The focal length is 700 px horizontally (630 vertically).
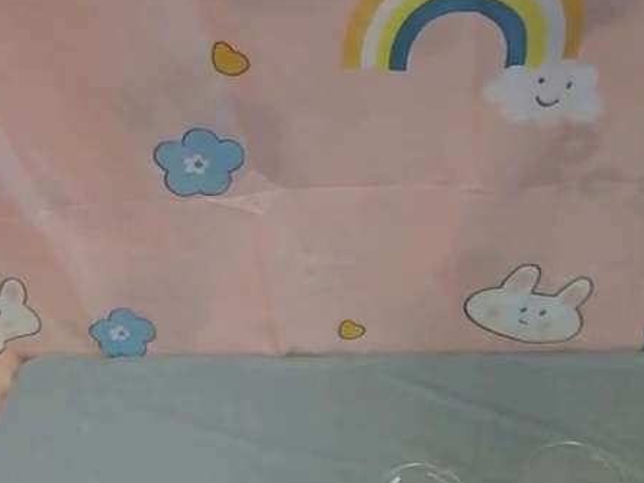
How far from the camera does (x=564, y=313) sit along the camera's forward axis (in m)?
0.755

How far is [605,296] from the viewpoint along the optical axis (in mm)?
738

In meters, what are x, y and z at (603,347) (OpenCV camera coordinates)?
(0.311, 0.131, 0.782)

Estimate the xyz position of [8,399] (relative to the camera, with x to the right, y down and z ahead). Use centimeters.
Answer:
(-37.2, 20.7, 79.7)

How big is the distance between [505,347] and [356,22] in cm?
42.4

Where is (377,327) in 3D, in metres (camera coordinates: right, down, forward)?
(0.062, 0.109, 0.794)

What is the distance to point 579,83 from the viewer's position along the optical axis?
594 millimetres

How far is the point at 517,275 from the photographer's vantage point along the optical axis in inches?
28.54

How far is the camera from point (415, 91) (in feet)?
2.004

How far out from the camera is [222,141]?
66.9 cm

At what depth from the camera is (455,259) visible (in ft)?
2.351

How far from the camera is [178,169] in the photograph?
0.685 m

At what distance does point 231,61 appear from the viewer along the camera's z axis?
616 mm

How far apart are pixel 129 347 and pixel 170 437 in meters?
0.153

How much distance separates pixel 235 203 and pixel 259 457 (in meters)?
0.291

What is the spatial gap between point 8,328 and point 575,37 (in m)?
0.693
